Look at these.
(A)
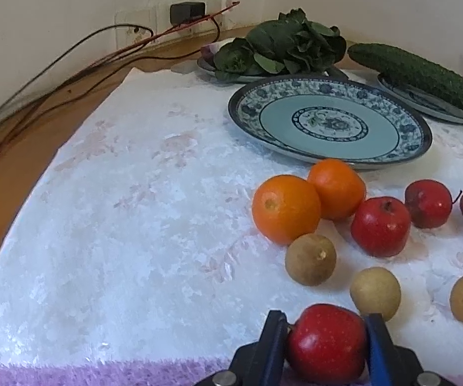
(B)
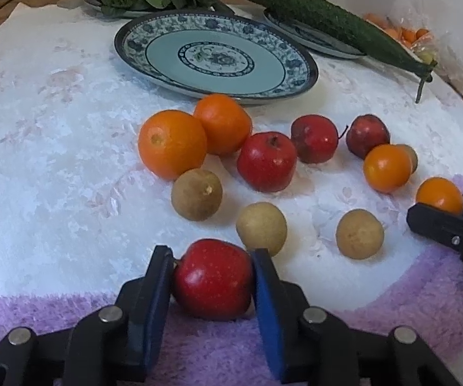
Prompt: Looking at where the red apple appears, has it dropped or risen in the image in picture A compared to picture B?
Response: dropped

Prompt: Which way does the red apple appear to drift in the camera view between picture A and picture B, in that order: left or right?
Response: left

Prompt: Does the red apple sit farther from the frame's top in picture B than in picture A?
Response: no

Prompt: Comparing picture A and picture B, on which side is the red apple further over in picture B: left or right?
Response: left

